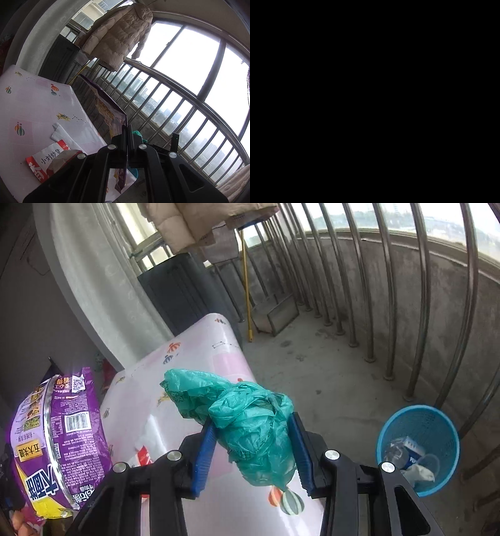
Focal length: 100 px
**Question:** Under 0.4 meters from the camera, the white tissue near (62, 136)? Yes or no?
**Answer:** Yes

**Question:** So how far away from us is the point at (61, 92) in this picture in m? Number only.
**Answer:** 0.510

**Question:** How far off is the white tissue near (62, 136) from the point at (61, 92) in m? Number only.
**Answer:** 0.352

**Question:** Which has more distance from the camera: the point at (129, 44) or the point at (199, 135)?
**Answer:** point at (129, 44)

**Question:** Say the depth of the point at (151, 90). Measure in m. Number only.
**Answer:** 0.952

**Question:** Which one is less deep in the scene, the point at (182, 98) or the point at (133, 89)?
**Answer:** point at (182, 98)

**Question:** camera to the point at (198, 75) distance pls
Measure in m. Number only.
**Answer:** 0.878

